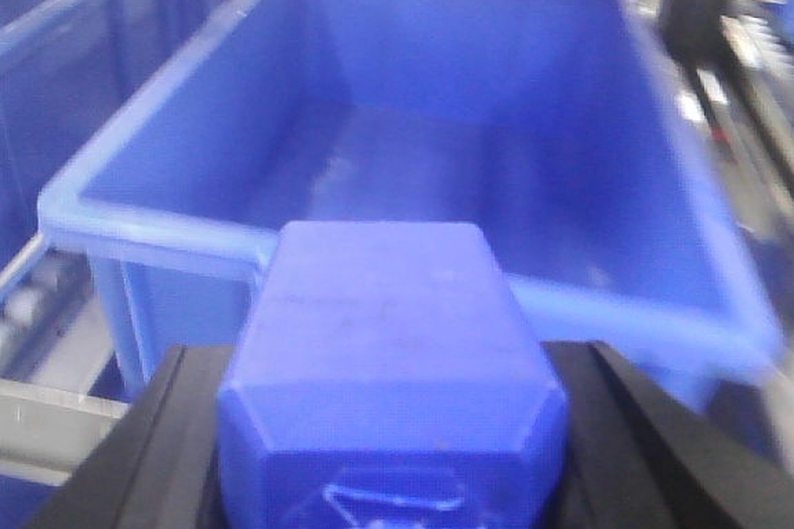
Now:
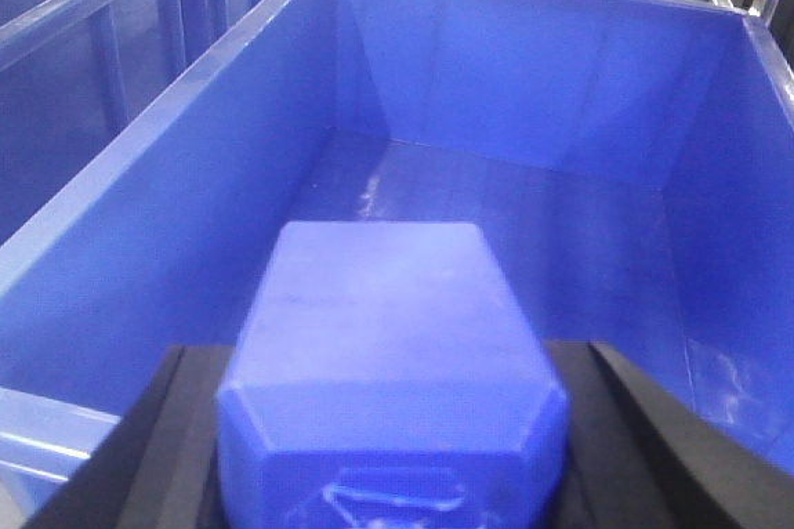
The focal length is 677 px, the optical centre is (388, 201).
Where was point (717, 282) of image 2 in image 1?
[603, 194]
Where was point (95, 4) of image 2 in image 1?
out of view
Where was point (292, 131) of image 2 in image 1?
[273, 92]
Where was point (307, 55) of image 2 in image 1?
[283, 32]
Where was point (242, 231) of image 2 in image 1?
[239, 165]
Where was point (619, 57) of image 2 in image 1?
[531, 31]
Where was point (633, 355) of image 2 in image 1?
[543, 254]
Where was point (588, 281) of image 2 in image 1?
[511, 204]
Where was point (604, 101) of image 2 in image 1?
[521, 68]
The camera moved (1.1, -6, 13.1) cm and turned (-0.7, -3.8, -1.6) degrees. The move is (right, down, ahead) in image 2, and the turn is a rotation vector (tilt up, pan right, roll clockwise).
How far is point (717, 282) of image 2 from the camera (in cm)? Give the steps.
In image 1: (603, 194)
Lens distortion: small
Corrected for the turn = (603, 194) rotated by (0.7, 3.8, 1.6) degrees = (654, 192)
Disparity in y = 192 − 282 = -90 px
Pixels from centre = 192 − 201 = -9 px
Depth = (focal length × move down − pixels from centre × move ahead) ÷ disparity = (677 × (-6) − (-9) × 13.1) ÷ (-90) = (-4062 − (-117.9)) ÷ (-90) = -3944.1 ÷ (-90) = 43.8 cm
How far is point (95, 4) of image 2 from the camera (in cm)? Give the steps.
In image 1: out of view, so can't triangulate
Estimated depth ≈ 47.2 cm
